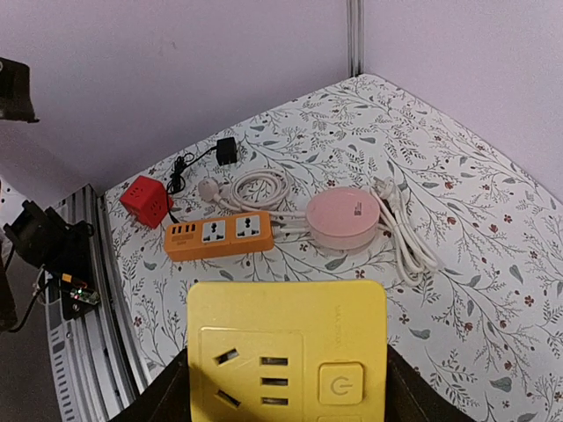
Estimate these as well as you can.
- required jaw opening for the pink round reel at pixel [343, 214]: 10 cm
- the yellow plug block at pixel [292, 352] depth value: 8 cm
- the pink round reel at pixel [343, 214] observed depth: 39 cm
